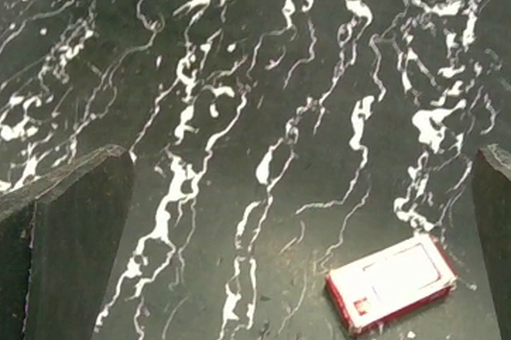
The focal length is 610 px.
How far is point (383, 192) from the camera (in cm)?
42.8
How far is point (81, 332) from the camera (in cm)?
11.9
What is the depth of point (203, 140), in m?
0.444
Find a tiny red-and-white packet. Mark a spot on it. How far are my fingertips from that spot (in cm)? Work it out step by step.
Where the fingertips would meet: pixel (297, 159), depth ≈ 14.9 cm
Tiny red-and-white packet: pixel (388, 281), depth ≈ 36.7 cm
Forward = object depth - fingertip depth = 36.7 - 14.9 = 21.8 cm
Right of the fingertips ≈ 4.3 cm
Down from the fingertips ≈ 9.9 cm
Straight-line distance = √(forward² + right² + down²) = √(21.8² + 4.3² + 9.9²) = 24.3 cm
